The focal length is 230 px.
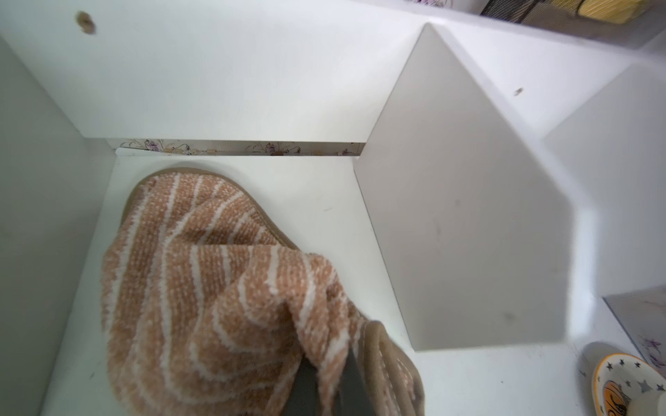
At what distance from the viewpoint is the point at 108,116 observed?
0.408 ft

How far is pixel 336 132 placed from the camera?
16.9cm

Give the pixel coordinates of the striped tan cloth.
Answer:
(202, 288)

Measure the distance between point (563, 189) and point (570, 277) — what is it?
27 mm

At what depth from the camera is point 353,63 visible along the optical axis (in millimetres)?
130

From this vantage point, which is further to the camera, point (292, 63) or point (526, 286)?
point (292, 63)

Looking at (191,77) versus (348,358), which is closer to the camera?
(348,358)

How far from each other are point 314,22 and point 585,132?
0.251 meters

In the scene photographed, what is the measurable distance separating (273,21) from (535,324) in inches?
6.07

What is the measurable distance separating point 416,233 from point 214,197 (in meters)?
0.123

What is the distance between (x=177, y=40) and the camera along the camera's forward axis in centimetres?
10.4

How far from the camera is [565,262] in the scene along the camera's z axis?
7.6cm

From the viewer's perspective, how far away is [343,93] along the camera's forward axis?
0.472ft

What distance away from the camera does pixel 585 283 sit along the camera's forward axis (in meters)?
0.074

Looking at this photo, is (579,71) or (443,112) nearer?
(443,112)

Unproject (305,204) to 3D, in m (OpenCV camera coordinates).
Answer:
(-0.018, 0.000, 0.179)

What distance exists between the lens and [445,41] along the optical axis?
0.113 meters

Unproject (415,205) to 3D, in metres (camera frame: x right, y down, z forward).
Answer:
(0.051, 0.000, 0.139)
